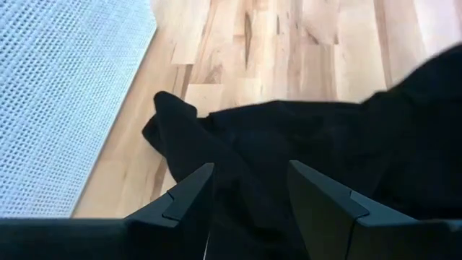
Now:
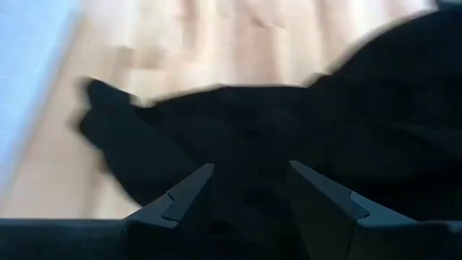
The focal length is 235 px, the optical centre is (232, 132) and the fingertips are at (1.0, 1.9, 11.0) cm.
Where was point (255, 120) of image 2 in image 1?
[310, 135]
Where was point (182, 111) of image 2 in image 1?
[239, 124]
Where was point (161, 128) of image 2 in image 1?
[219, 137]
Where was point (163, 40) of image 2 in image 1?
[222, 58]
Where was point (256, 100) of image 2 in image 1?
[311, 116]
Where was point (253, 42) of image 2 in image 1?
[308, 59]
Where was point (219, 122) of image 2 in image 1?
[273, 136]
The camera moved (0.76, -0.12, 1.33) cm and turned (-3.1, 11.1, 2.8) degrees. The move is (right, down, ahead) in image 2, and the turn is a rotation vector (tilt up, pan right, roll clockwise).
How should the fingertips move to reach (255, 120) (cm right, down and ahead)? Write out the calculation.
Match in image 1: (310, 135)
Lens distortion: small
With the camera's turn undone = (310, 135) rotated by (3.1, -11.1, -2.8) degrees = (262, 120)
Disparity in x = 262 - 255 = 7 px, too small to triangulate
Depth: about 22.2 cm
Right of the camera = (x - centre x) * depth / focal length = (255 - 232) * 22.2 / 235 = 2.2 cm
Down from the camera = (y - centre y) * depth / focal length = (120 - 132) * 22.2 / 235 = -1.1 cm
Offset = (right, down, depth) - fingertips = (2.2, -1.1, 22.2) - (1.0, 1.9, 11.0) = (1.2, -3.0, 11.2) cm
Would closing now pinch that exact spot? no
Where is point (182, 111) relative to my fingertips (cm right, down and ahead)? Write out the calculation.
Match in image 1: (239, 124)
Lens distortion: small
With the camera's turn undone = (239, 124) rotated by (3.1, -11.1, -2.8) degrees = (192, 112)
Disparity in x = 192 - 182 = 10 px
Pixels from centre = 192 - 232 = -40 px
Depth = (focal length * move right - pixels from centre * move ahead) / disparity = (235 * 0.76 - (-40) * 1.33) / 10 = (178.6 - (-53.2)) / 10 = 231.8 / 10 = 23.2 cm
Right of the camera = (x - centre x) * depth / focal length = (182 - 232) * 23.2 / 235 = -4.9 cm
Down from the camera = (y - centre y) * depth / focal length = (111 - 132) * 23.2 / 235 = -2.1 cm
Offset = (right, down, depth) - fingertips = (-4.9, -2.1, 23.2) - (1.0, 1.9, 11.0) = (-5.9, -4.0, 12.2) cm
Would closing now pinch that exact spot? no
